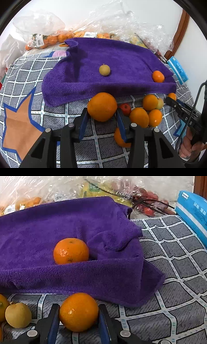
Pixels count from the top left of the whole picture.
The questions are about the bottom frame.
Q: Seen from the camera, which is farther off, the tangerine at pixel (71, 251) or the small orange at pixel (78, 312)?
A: The tangerine is deeper.
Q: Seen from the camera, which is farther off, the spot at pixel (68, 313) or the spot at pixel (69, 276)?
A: The spot at pixel (69, 276) is deeper.
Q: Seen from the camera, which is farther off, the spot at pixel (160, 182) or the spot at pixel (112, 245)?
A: The spot at pixel (160, 182) is deeper.
